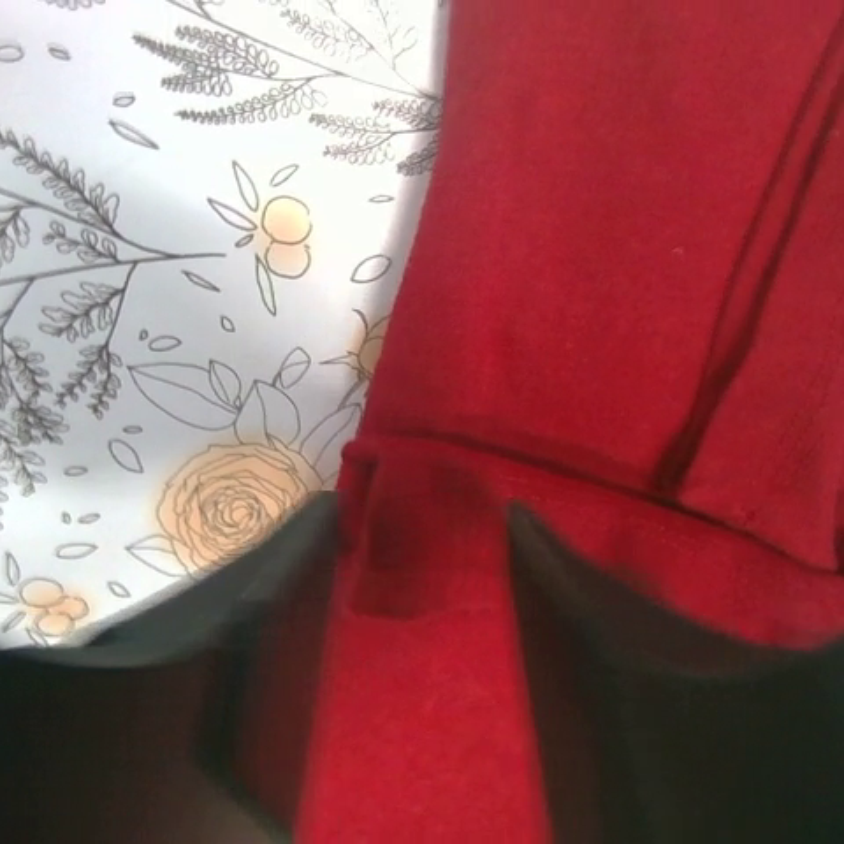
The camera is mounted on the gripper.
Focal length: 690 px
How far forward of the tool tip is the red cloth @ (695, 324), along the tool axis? ~44 millimetres.
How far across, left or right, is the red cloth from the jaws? Right by 67 millimetres.
